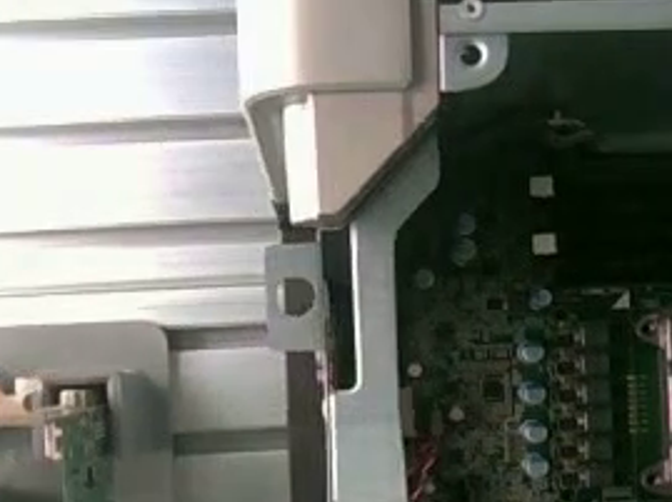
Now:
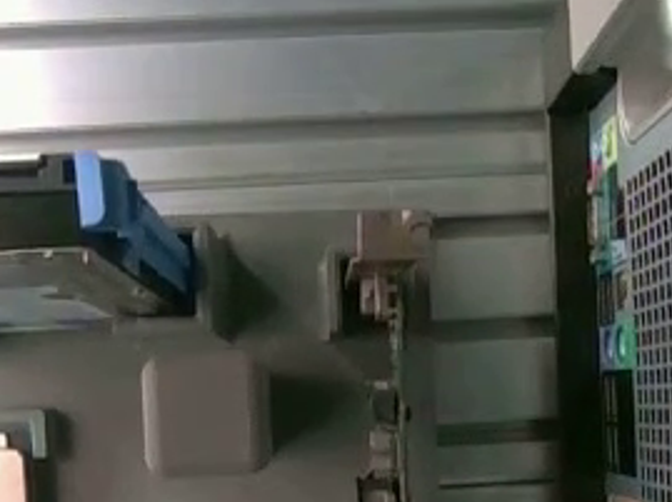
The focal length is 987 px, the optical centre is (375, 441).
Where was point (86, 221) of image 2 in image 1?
out of view
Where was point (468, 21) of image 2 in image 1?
[210, 131]
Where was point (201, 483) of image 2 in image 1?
out of view
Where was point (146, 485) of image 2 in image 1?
out of view
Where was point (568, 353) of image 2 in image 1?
[300, 470]
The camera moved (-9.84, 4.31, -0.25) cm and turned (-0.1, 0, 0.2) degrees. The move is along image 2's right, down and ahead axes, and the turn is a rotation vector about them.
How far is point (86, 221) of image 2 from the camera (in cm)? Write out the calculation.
Same point in image 1: out of view, so can't triangulate
Estimated depth ~ 21.1 cm
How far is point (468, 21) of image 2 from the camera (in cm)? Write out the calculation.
Same point in image 1: (210, 131)
Lens distortion: small
With the camera's turn undone = (210, 131) rotated by (0.1, 0, -0.2) degrees = (209, 130)
Parallax in x = 209 - 468 = -259 px
Pixels from centre = 209 - 375 = -166 px
Depth = (focal length * move right - pixels from centre * move ahead) / parallax = (987 * (-9.84) - (-166) * (-0.25)) / (-259) = (-9712.08 - 41.5) / (-259) = -9753.58 / (-259) = 37.7 cm
